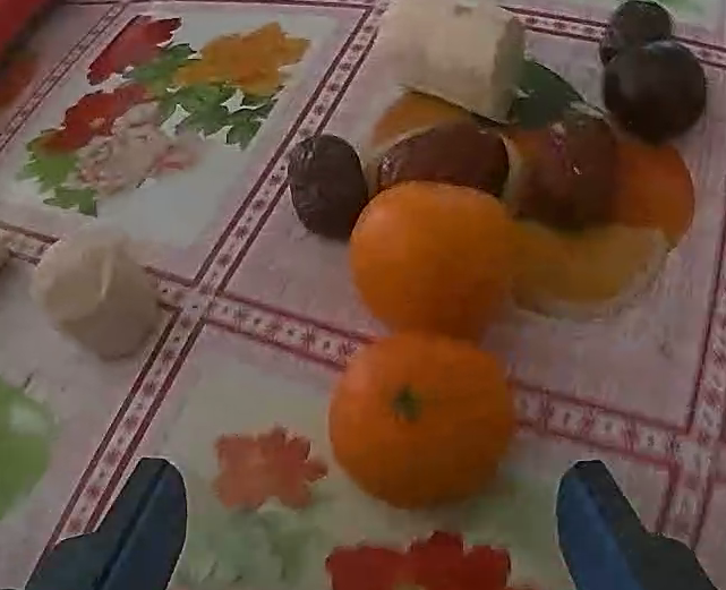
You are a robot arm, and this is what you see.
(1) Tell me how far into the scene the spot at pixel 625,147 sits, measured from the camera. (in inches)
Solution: roughly 6.7 in
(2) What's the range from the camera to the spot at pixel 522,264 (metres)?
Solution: roughly 0.159 m
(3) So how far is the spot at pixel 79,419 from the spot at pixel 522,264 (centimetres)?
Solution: roughly 11.3 cm
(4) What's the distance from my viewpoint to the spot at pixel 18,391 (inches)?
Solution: roughly 6.6 in
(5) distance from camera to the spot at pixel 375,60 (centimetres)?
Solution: roughly 20.7 cm
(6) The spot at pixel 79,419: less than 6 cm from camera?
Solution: nope
